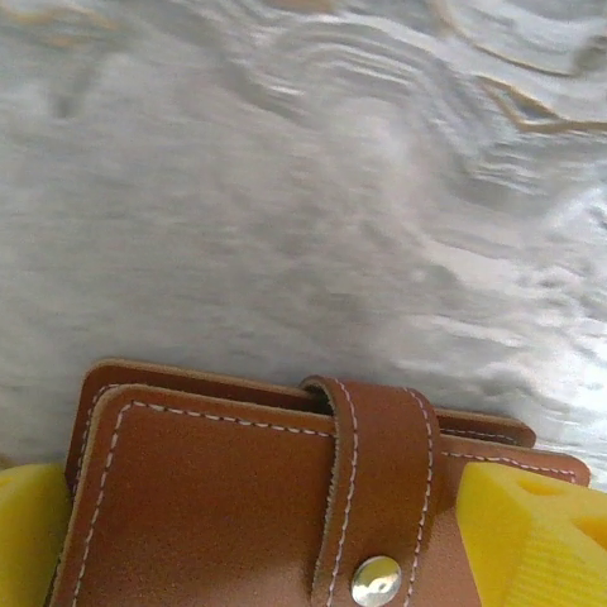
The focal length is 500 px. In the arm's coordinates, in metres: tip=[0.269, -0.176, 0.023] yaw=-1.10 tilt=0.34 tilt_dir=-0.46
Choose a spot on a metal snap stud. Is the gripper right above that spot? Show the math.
Metal snap stud: at (378, 578)
Where the gripper would land: (261, 491)
Offset right in the image: about 0.017 m
Offset up in the image: about -0.012 m
Image right, in the arm's axes = (cos(yaw), sin(yaw)) = (cos(-1.10), sin(-1.10)) = (0.454, -0.891)
Image up, in the arm's axes = (-sin(yaw), cos(yaw)) = (0.891, 0.454)
Move = offset right * image right + offset up * image up = 0.017 * (0.454, -0.891) + (-0.012) * (0.891, 0.454) = (-0.003, -0.021) m
Target = tip + move = (0.269, -0.176) + (-0.003, -0.021) = (0.266, -0.197) m
Length of the move = sqrt((-0.003)^2 + (-0.021)^2) = 0.021 m
Lined up (within 0.02 m)? 0.021 >= 0.02, so no
